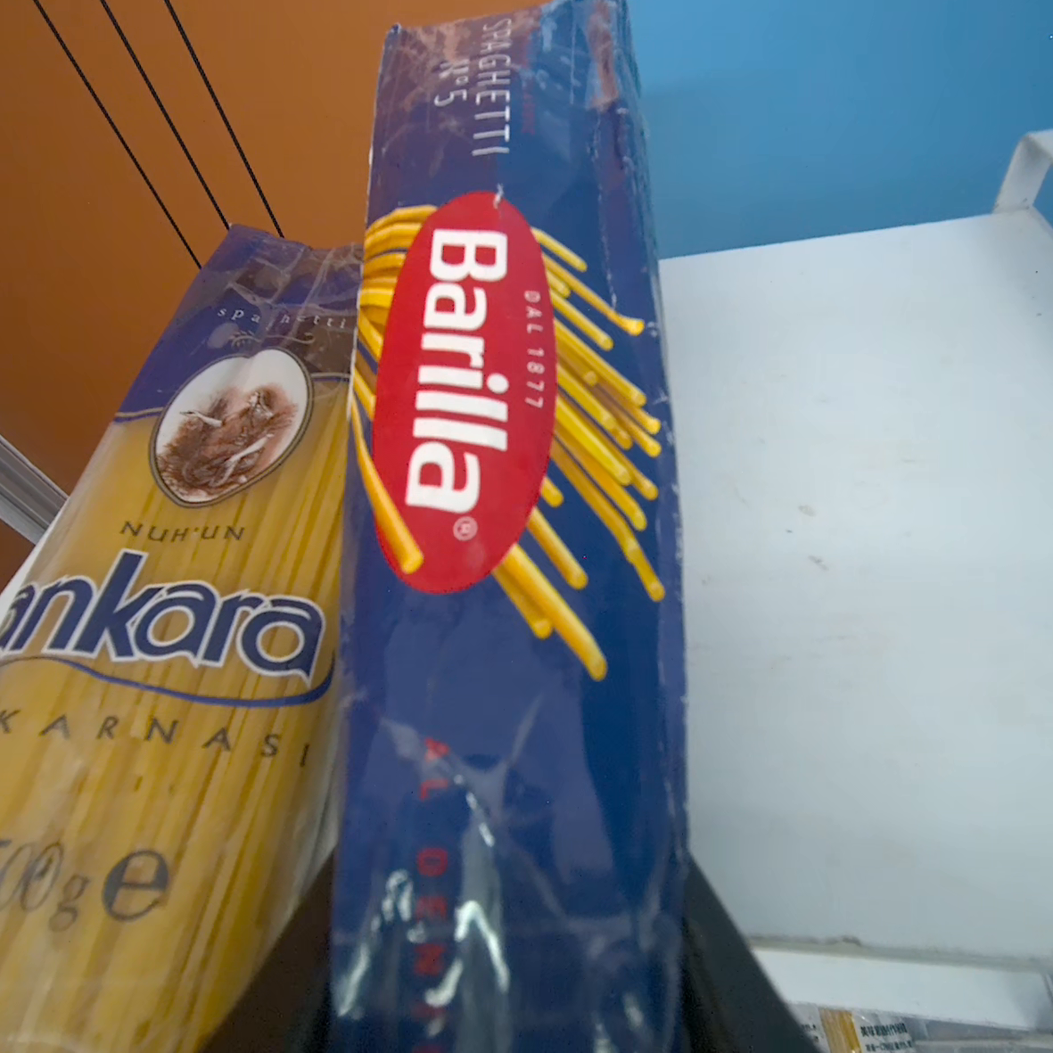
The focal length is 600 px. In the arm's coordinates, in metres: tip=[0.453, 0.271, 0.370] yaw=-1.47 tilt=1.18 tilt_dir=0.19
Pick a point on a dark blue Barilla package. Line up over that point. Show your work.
Dark blue Barilla package: at (498, 448)
Where the gripper would land: (548, 876)
Offset right in the picture: about 0.006 m (measured in the arm's xy plane; from this camera angle, the point appears left of the landing spot)
Offset up in the picture: about 0.034 m
Picture right, in the arm's axes = (cos(yaw), sin(yaw)) = (cos(-1.47), sin(-1.47)) = (0.101, -0.995)
Picture up, in the arm's axes = (-sin(yaw), cos(yaw)) = (0.995, 0.101)
Move = offset right * picture right + offset up * picture up = 0.006 * (0.101, -0.995) + 0.034 * (0.995, 0.101) = (0.034, -0.003) m
Target = tip + move = (0.453, 0.271) + (0.034, -0.003) = (0.487, 0.268) m
Length of the move = sqrt(0.034^2 + (-0.003)^2) = 0.034 m
Already lined up (within 0.02 m)? 0.034 >= 0.02, so no
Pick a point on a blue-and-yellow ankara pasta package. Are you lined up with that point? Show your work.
Blue-and-yellow ankara pasta package: at (149, 677)
Where the gripper would land: (548, 876)
Offset right in the picture: about -0.073 m
Offset up in the picture: about 0.028 m
Picture right, in the arm's axes = (cos(yaw), sin(yaw)) = (cos(-1.47), sin(-1.47)) = (0.101, -0.995)
Picture up, in the arm's axes = (-sin(yaw), cos(yaw)) = (0.995, 0.101)
Move = offset right * picture right + offset up * picture up = -0.073 * (0.101, -0.995) + 0.028 * (0.995, 0.101) = (0.020, 0.075) m
Target = tip + move = (0.453, 0.271) + (0.020, 0.075) = (0.473, 0.346) m
Length of the move = sqrt(0.020^2 + 0.075^2) = 0.078 m
Lined up (within 0.02 m)? 0.078 >= 0.02, so no
